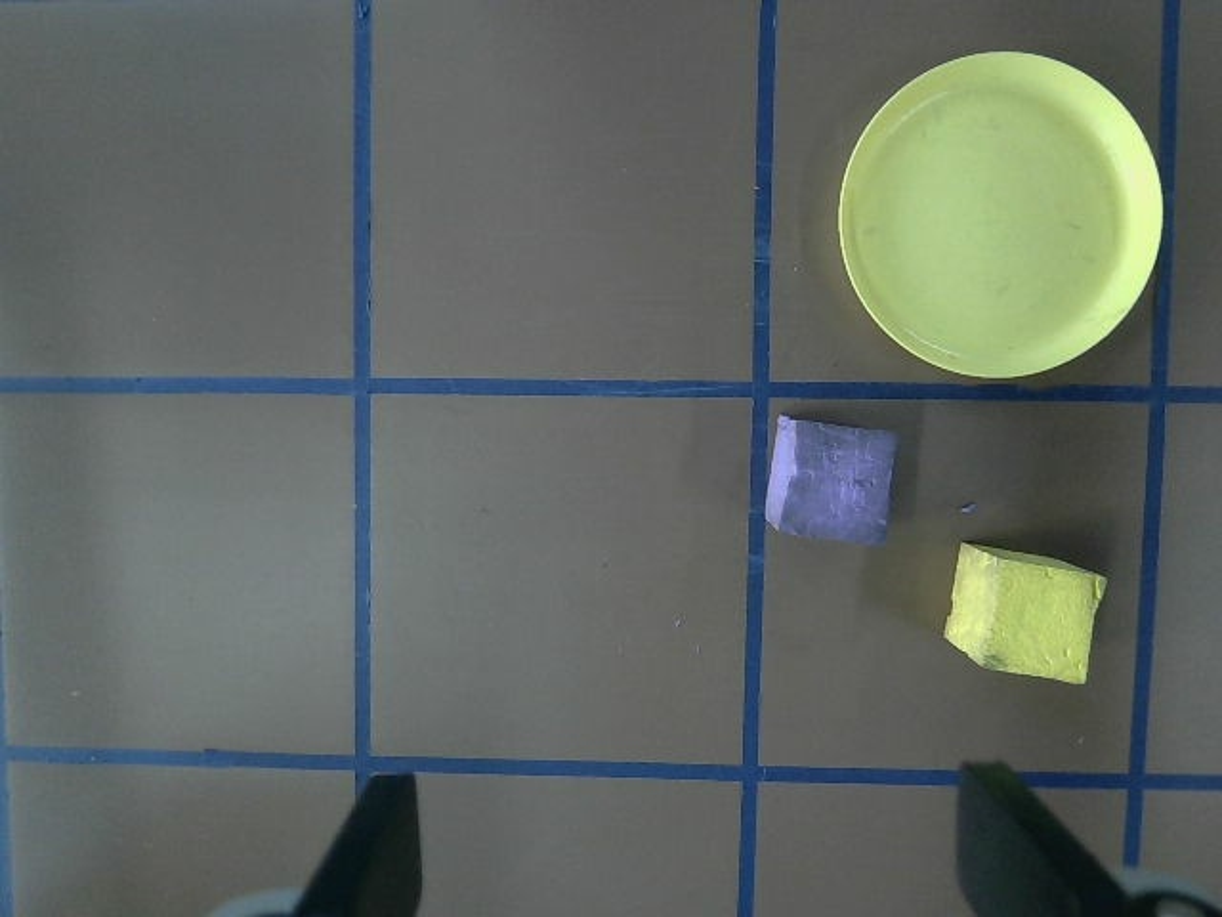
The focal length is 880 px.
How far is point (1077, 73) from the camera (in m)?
0.499
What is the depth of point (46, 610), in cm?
56.3
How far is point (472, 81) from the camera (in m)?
0.529
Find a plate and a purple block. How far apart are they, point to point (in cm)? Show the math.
Plate: at (1003, 195), depth ≈ 52.2 cm
Purple block: at (829, 482), depth ≈ 48.1 cm
Offset across the image ≈ 20.3 cm
Depth offset = 52.2 − 48.1 = 4.1 cm
Straight-line distance = √(offset across the image² + depth offset²) = √(20.3² + 4.1²) = 20.7 cm
